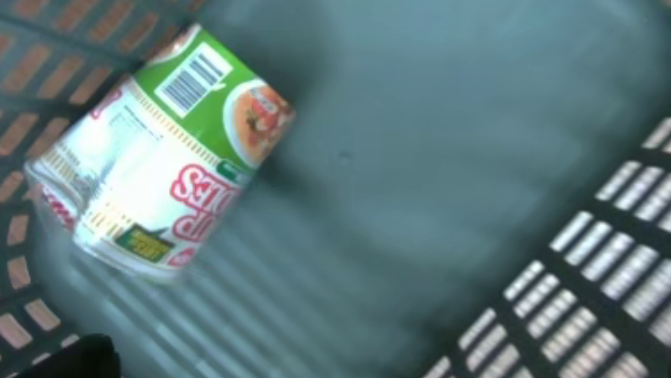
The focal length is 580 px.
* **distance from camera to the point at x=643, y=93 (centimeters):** 31
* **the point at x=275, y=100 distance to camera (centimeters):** 29
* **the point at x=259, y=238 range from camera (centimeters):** 35
